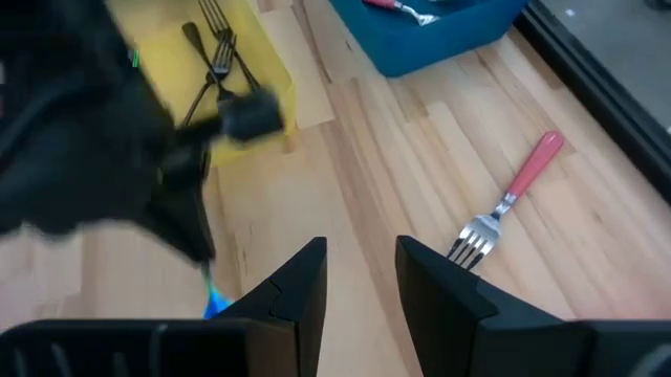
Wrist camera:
Determine the left-right offset of the dark fork @ (217, 22) from the fingertips. Reply in plain English. Roughly 6.5 inches to the left.
What depth would a depth sensor at the camera report for the dark fork @ (217, 22)? Reply in plain English. Roughly 17.5 inches.
To get the dark fork @ (217, 22) straight ahead of the gripper, up or down in its camera view? Reply in plain English. Up, as the camera sees it.
